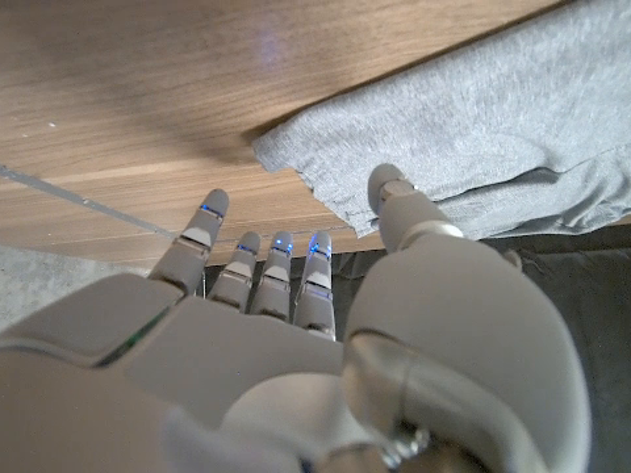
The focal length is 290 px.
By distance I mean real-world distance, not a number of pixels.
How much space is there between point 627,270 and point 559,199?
1.590 feet

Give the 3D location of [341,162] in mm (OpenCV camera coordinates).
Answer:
(18, -50, 217)

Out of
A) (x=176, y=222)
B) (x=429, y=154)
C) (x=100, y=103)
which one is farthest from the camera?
(x=176, y=222)

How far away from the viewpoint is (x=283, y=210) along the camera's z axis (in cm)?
35.1

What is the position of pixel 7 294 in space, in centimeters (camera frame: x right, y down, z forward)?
(-42.3, 7.4, 37.3)

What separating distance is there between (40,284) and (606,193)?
2.509ft

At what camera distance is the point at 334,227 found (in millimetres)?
457

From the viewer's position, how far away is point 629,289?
656 mm

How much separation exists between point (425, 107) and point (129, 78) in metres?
0.154

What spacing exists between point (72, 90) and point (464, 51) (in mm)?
191

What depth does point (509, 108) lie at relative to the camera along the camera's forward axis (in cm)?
17.5

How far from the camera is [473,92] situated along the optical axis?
16.0 centimetres

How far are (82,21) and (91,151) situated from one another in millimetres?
104

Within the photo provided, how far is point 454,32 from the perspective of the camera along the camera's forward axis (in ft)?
0.451

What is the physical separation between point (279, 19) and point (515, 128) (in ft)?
0.532

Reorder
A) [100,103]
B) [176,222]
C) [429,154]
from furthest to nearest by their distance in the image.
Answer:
[176,222] → [429,154] → [100,103]

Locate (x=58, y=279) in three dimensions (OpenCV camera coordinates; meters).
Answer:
(-0.417, 0.064, 0.446)

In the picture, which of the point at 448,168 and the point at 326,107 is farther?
the point at 448,168

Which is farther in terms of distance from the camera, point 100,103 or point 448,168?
point 448,168

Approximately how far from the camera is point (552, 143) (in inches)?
8.93

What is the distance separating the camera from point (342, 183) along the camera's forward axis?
0.845 feet

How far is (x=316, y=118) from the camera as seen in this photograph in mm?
171

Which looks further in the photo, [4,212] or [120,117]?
[4,212]
